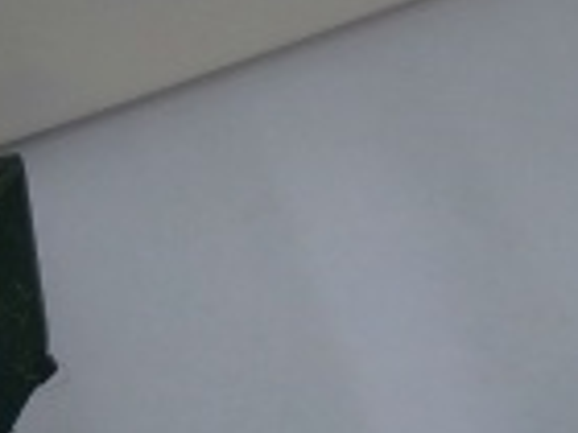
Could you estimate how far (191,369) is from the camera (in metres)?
0.236

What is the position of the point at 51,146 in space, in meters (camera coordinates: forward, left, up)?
(0.264, 0.068, 0.020)

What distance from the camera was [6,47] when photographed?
21.3 centimetres

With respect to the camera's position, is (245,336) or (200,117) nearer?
(245,336)

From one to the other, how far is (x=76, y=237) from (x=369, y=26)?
109 mm

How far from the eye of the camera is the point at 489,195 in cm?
25.5

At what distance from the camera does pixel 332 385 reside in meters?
0.233

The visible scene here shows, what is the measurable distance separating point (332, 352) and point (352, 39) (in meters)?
0.100

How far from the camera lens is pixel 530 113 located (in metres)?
0.266

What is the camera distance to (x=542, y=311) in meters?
0.240

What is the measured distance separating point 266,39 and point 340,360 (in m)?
0.093

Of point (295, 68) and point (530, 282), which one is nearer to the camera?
point (530, 282)

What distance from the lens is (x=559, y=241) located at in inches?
9.78

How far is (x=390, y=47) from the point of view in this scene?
27.7cm

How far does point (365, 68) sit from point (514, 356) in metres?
0.098

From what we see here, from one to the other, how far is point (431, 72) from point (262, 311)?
0.300 feet

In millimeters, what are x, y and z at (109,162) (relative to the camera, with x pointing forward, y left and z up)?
(262, 51, 15)

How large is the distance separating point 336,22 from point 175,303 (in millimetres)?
93

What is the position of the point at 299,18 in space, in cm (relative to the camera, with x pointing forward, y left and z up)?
(25.3, -0.3, 5.6)

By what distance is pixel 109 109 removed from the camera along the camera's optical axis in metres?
0.269
